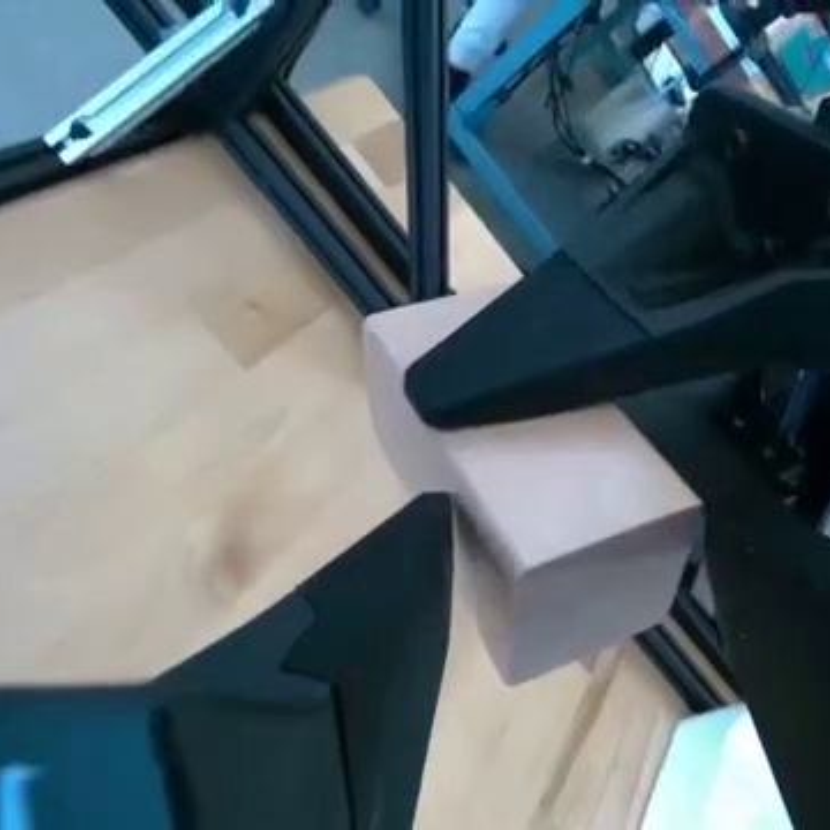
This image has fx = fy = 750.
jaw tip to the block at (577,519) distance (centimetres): 0.6
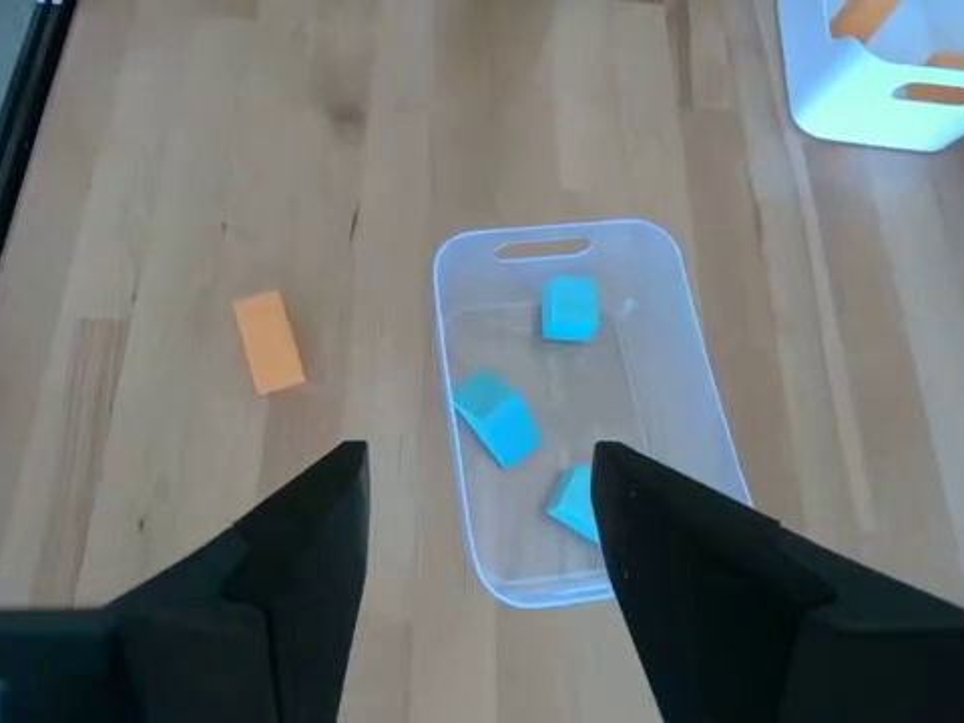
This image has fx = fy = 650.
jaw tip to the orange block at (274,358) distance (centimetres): 31.0
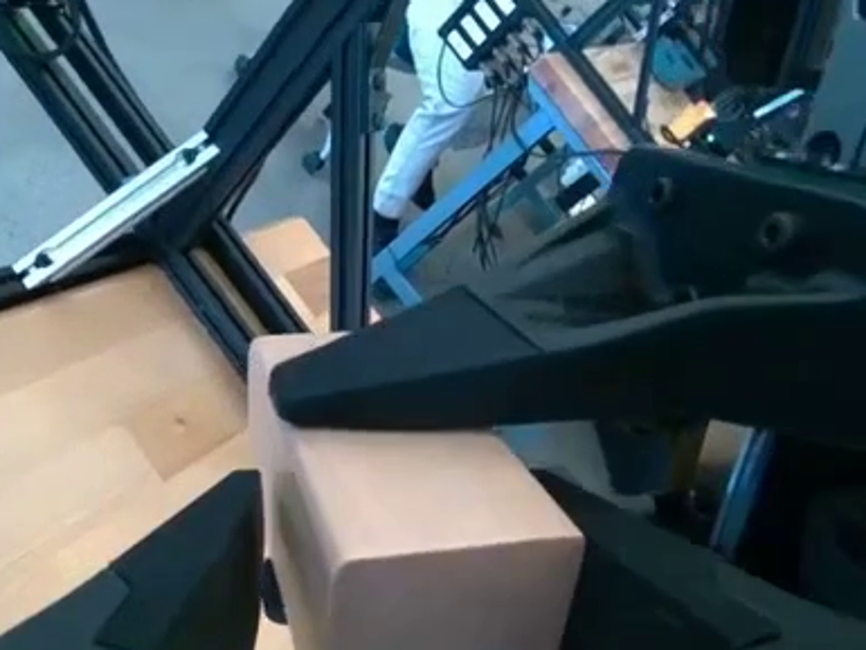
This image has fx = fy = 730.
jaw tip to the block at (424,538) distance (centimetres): 2.8
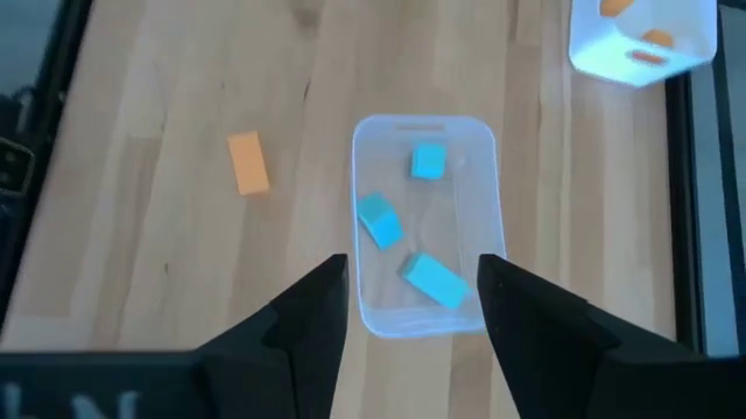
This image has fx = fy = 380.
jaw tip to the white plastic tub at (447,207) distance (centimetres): 33.4
